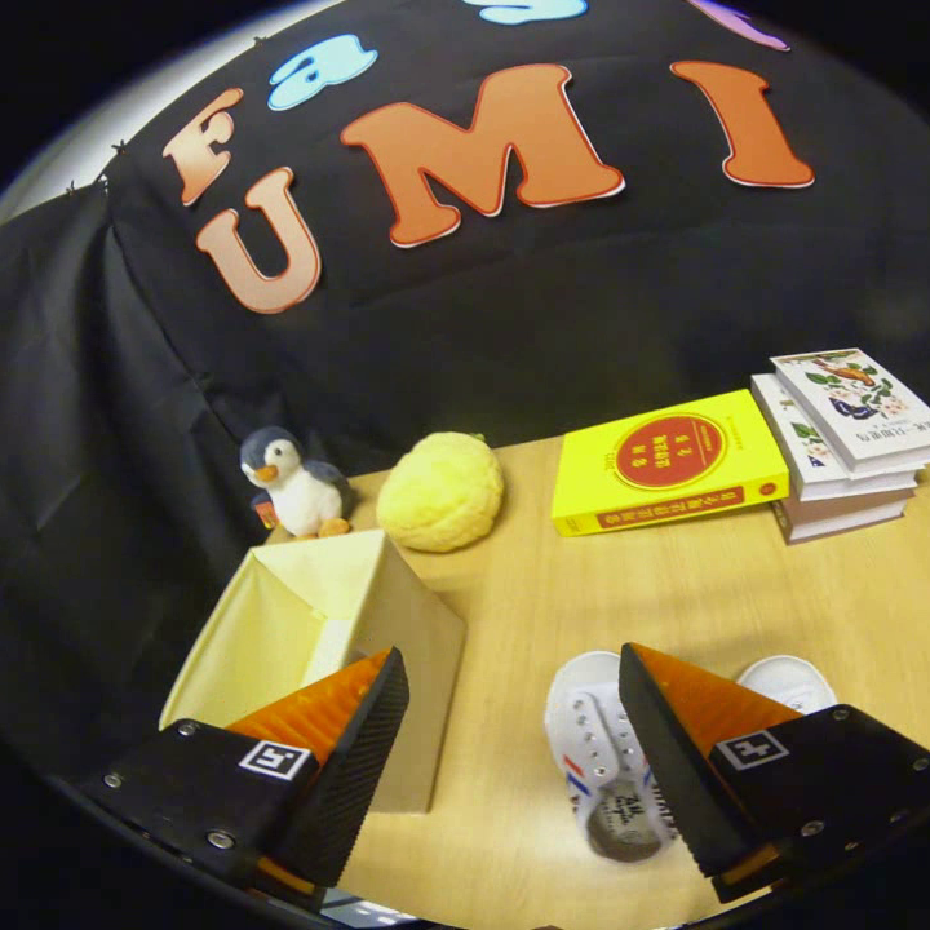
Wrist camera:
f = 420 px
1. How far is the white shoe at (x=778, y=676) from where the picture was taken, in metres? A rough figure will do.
0.23 metres
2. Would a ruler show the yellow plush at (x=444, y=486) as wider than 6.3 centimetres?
yes
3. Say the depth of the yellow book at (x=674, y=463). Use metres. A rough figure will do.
0.44 metres
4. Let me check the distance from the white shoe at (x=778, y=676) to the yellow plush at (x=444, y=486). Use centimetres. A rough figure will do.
40 centimetres
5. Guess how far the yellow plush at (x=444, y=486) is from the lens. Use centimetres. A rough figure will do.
48 centimetres
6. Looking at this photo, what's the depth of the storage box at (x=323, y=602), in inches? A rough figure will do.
17 inches
